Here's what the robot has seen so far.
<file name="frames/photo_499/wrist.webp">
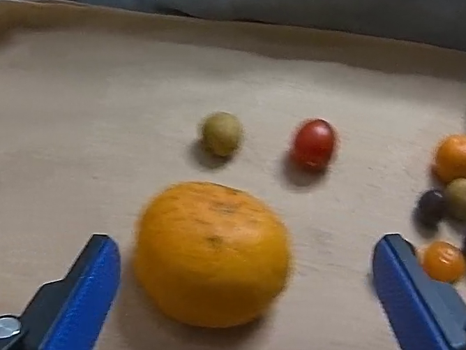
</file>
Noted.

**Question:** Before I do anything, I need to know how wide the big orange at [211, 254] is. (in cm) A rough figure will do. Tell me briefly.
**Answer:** Maybe 7 centimeters.

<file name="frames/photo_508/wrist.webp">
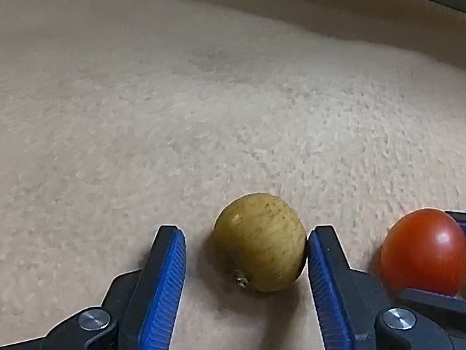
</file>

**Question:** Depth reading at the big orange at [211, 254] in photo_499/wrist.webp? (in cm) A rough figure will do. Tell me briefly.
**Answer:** Depth: 16 centimeters.

